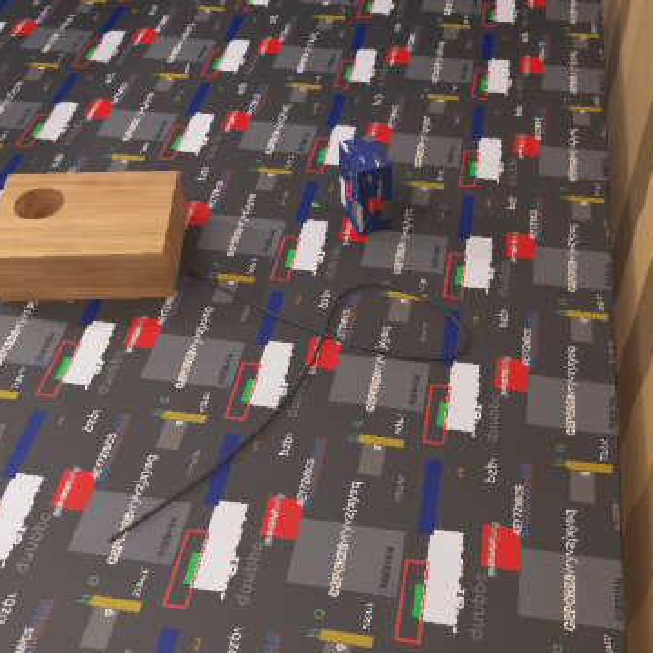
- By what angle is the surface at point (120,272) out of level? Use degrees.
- 90 deg
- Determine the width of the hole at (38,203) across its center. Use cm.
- 4.6 cm
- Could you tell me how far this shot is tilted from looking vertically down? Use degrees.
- 42 deg
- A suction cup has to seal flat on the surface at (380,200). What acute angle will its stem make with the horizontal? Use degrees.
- 0 deg
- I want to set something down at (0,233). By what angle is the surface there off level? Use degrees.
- 0 deg
